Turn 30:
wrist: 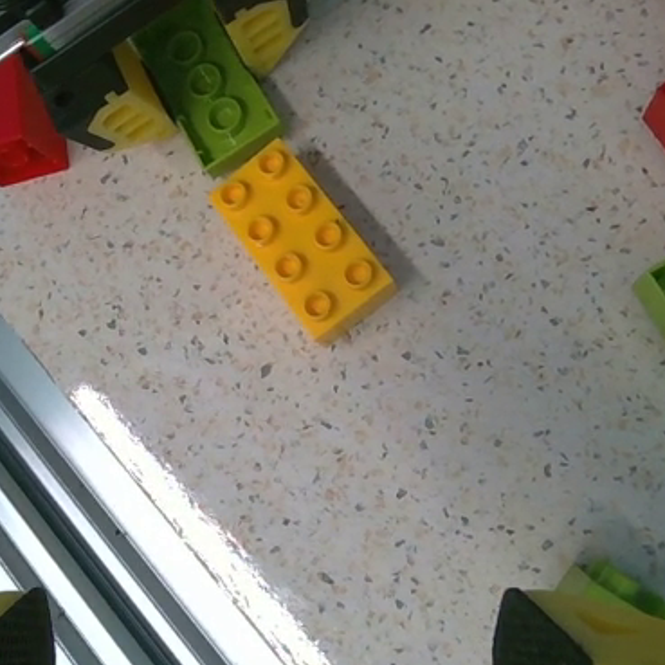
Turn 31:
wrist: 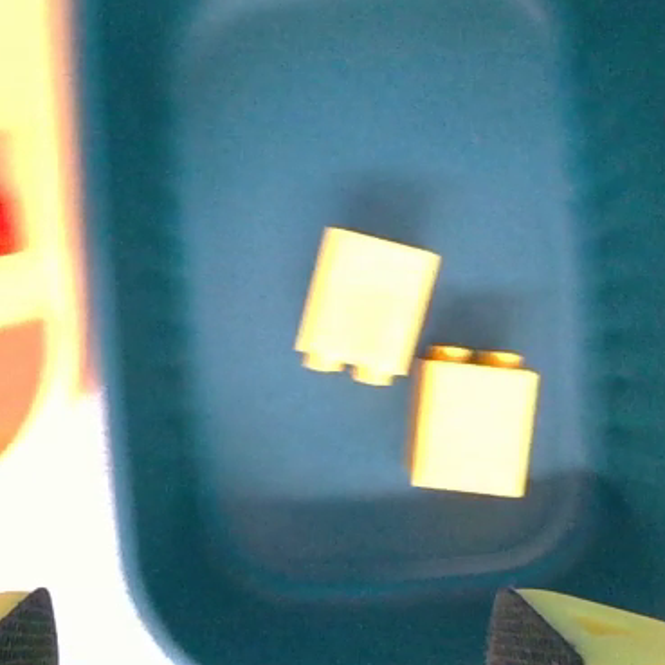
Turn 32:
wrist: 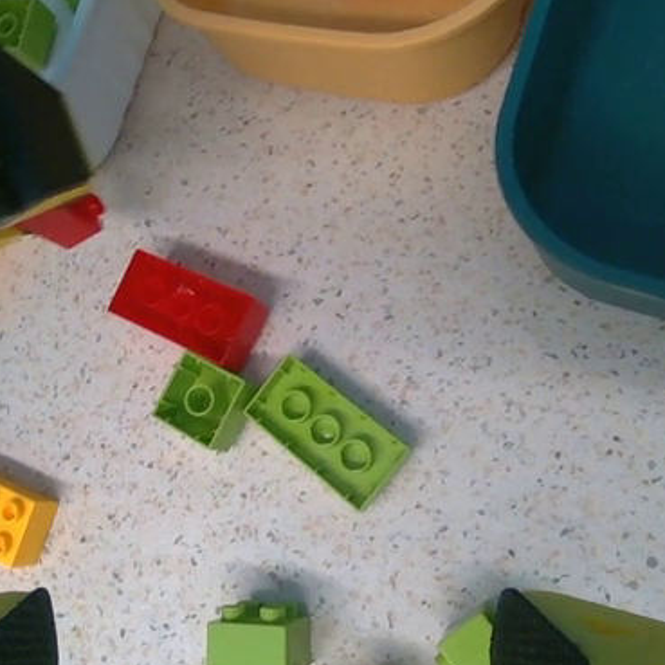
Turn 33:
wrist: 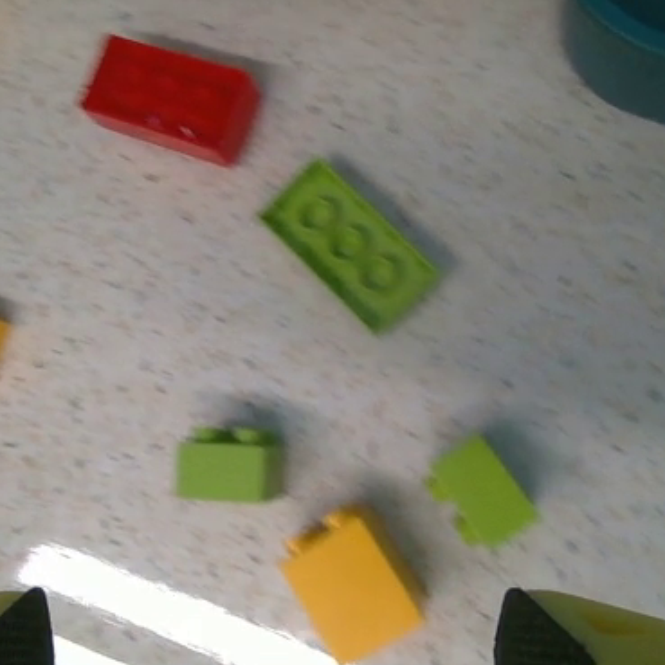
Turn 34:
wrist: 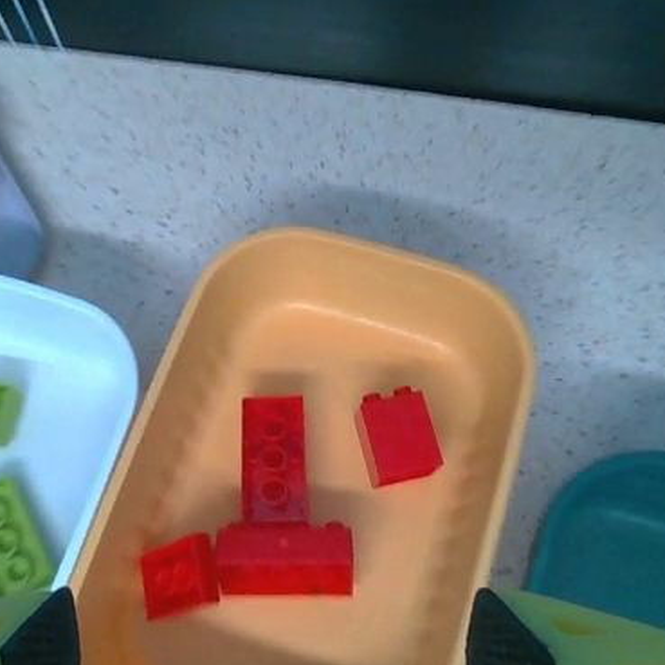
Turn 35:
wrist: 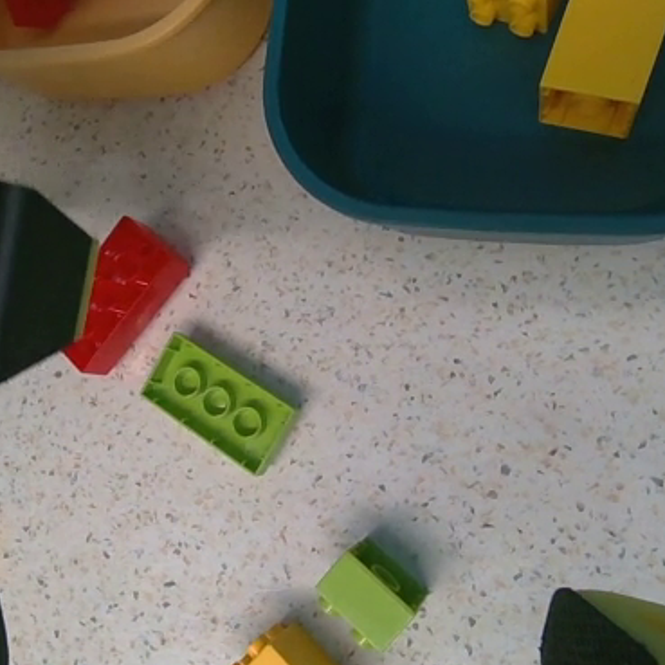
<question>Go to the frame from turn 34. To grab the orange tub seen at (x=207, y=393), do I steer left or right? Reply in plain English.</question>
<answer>To reach the orange tub seen at (x=207, y=393), the hand has to go left.</answer>
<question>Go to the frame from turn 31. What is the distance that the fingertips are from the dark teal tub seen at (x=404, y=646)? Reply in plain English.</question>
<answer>The straight-line distance between the gripper tips and the dark teal tub seen at (x=404, y=646) is 0.139 metres.</answer>
